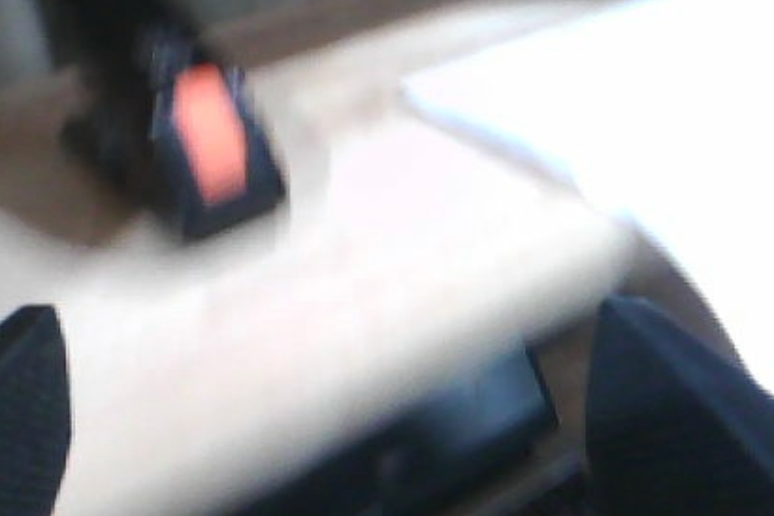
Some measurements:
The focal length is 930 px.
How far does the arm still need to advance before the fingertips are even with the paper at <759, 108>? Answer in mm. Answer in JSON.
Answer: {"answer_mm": 210}
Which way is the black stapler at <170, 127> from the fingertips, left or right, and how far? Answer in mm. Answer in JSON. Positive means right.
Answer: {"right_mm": -46}
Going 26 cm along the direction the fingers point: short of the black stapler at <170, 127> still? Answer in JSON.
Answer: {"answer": false}
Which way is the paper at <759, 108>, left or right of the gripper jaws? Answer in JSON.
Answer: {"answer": "right"}
